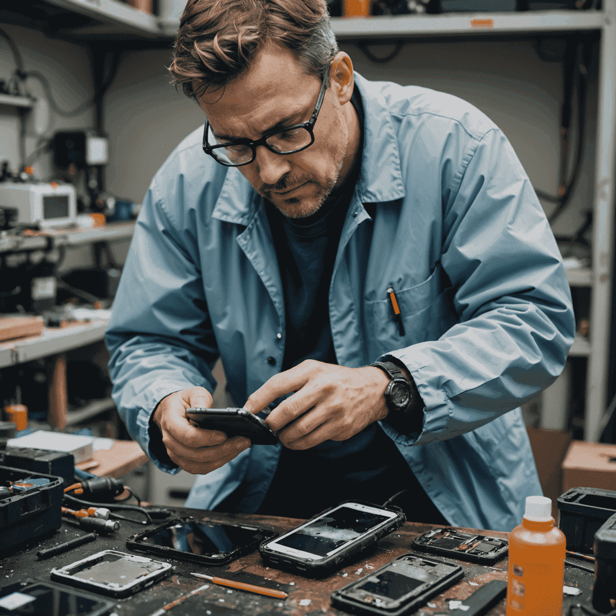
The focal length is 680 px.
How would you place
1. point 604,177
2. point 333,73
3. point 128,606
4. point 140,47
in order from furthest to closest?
point 140,47
point 604,177
point 333,73
point 128,606

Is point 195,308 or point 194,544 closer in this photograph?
point 194,544

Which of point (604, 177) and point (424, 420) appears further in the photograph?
point (604, 177)

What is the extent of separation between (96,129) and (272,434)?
3.08 meters

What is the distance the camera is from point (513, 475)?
4.04 feet

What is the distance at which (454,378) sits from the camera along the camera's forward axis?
39.8 inches

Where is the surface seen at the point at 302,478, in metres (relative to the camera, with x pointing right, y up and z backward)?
(-0.01, -0.33, -1.30)

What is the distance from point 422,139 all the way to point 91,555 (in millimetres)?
878

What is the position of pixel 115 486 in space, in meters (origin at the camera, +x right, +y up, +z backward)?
(-0.34, -0.32, -1.20)

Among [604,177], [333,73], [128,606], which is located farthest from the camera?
[604,177]

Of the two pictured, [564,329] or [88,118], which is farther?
[88,118]

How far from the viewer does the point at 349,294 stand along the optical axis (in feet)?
4.06

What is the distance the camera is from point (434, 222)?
1.20 m

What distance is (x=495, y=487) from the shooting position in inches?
47.9

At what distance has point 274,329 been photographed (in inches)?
50.5

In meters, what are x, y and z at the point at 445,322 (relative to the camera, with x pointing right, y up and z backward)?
(0.26, -0.03, -1.27)

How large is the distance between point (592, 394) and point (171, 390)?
2.13 meters

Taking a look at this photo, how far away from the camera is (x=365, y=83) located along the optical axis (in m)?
1.34

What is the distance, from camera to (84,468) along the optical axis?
1604mm

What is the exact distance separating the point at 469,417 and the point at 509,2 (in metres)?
2.28

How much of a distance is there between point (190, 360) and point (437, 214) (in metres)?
0.56

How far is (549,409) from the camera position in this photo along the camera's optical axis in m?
3.11

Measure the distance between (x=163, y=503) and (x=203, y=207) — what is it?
2.02 metres
